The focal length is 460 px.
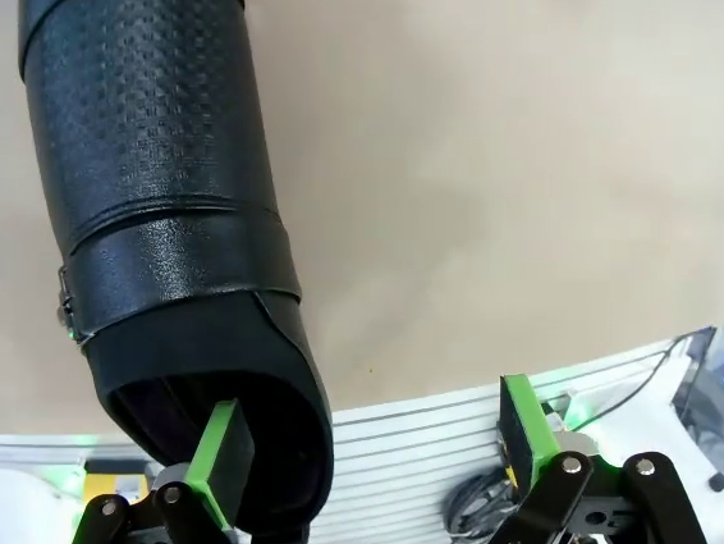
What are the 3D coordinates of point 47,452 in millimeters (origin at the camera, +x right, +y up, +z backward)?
(-354, -204, -412)

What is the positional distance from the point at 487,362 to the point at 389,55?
0.618 ft

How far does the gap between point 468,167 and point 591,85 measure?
0.078m

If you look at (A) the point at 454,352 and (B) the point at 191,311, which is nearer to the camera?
(B) the point at 191,311

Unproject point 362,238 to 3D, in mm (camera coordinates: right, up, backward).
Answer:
(0, 15, -212)

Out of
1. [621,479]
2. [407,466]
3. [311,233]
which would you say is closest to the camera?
[621,479]

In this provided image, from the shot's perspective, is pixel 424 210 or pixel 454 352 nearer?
pixel 424 210

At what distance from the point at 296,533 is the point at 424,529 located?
59.2 cm

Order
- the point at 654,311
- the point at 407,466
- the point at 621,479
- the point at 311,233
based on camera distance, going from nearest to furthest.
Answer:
1. the point at 621,479
2. the point at 311,233
3. the point at 654,311
4. the point at 407,466

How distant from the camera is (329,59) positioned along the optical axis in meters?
0.169

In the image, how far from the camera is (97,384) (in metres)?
0.114

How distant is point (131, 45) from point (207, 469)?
0.370 feet

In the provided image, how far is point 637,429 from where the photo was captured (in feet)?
1.678

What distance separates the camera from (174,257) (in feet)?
0.357

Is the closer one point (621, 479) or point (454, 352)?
point (621, 479)

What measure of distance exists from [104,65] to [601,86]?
0.214 m

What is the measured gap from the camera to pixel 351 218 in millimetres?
206

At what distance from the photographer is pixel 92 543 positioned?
3.19 inches

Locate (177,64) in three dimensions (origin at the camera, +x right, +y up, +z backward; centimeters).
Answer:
(-5.0, 5.6, -11.1)

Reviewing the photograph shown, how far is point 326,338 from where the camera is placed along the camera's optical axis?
0.779 feet

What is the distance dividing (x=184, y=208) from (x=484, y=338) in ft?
0.655

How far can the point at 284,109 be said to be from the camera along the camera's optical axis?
175mm

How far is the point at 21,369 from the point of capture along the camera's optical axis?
204 mm
